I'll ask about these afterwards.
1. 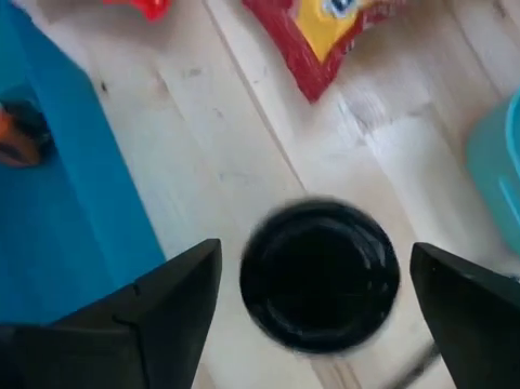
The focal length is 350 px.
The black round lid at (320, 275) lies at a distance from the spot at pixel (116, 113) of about 16.9 cm.
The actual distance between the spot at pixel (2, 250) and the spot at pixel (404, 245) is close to 23.5 cm.
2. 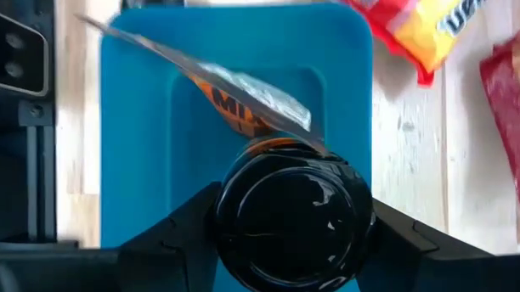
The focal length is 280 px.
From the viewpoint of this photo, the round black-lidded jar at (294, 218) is 7.2 cm away.
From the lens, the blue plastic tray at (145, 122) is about 17.5 cm away.
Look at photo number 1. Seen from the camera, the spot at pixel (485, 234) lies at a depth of 18.7 cm.
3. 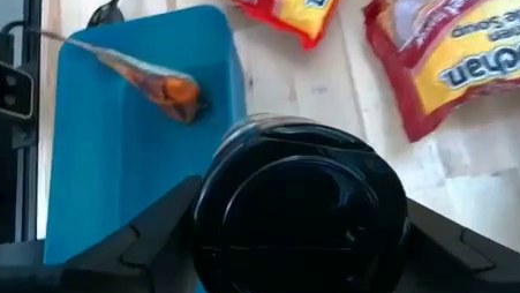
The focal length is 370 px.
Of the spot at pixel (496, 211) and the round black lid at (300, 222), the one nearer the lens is the round black lid at (300, 222).
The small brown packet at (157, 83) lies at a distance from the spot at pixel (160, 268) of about 20.0 cm.
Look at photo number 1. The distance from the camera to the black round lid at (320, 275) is 9.5 cm.
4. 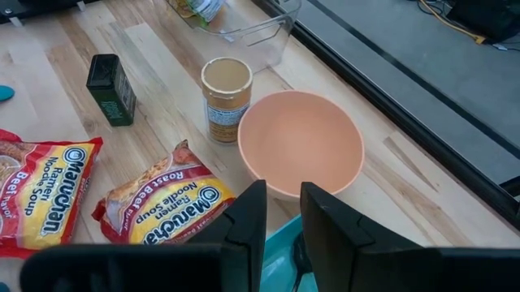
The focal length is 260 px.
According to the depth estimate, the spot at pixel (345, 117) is 33.4 cm from the camera.
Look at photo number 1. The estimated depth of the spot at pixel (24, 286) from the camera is 21.6 cm.
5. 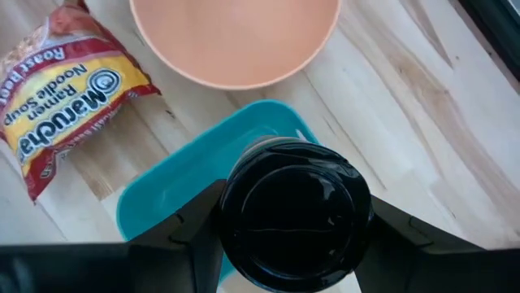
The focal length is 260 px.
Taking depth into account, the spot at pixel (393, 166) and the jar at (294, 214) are 22.3 cm apart.
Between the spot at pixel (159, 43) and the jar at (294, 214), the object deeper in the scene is the spot at pixel (159, 43).
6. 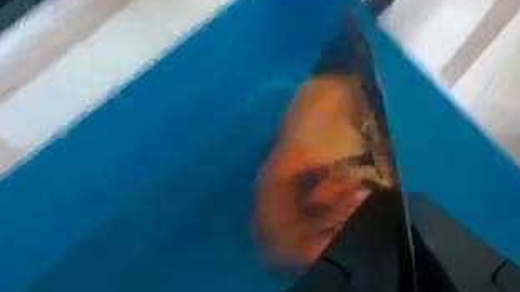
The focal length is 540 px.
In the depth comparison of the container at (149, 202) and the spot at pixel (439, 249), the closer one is the spot at pixel (439, 249).
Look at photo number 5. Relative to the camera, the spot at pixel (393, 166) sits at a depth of 25.9 cm.
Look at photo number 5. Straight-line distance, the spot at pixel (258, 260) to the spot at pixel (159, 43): 17.0 cm.
